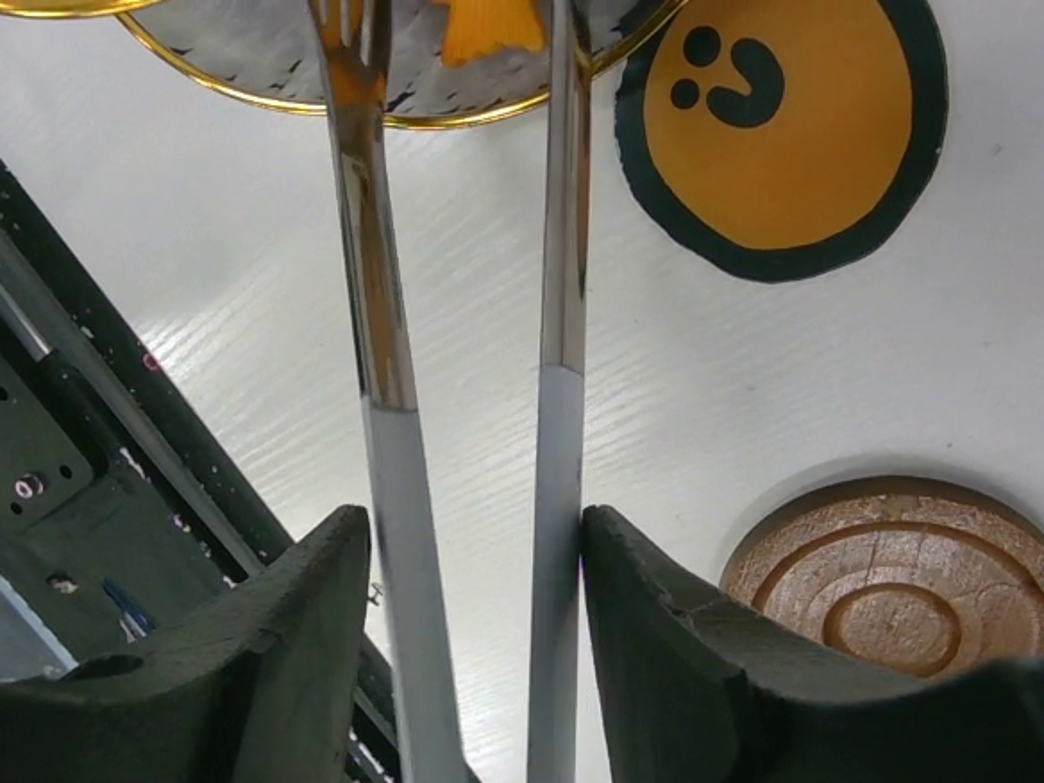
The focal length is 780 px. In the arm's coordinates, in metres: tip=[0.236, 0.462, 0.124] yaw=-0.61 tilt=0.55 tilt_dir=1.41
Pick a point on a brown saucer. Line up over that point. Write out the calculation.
Brown saucer: at (894, 564)
Where the gripper would land: (568, 355)
Error right in the picture: about 0.106 m
Error up in the picture: about -0.058 m
Picture right, in the arm's axes = (cos(yaw), sin(yaw)) = (cos(-0.61), sin(-0.61)) = (0.820, -0.573)
Picture up, in the arm's axes = (-sin(yaw), cos(yaw)) = (0.573, 0.820)
Move = error right * picture right + error up * picture up = 0.106 * (0.820, -0.573) + (-0.058) * (0.573, 0.820) = (0.054, -0.108) m
Target = tip + move = (0.236, 0.462) + (0.054, -0.108) = (0.290, 0.354) m
Distance to move = sqrt(0.054^2 + (-0.108)^2) = 0.121 m
Lined up already (within 0.02 m)? 0.121 >= 0.02, so no
